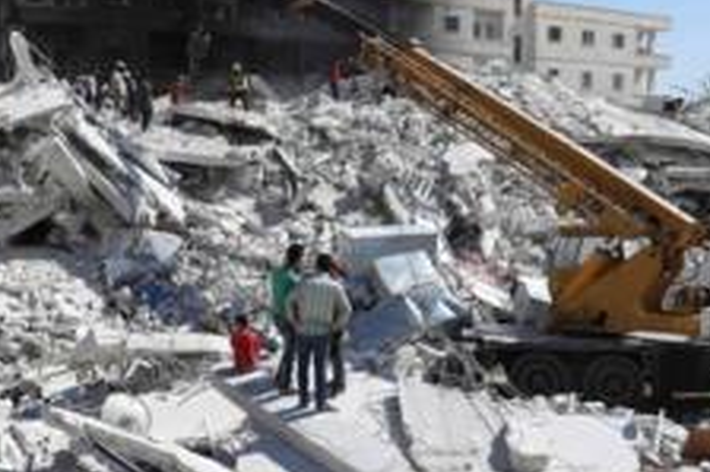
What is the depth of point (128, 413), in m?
6.625
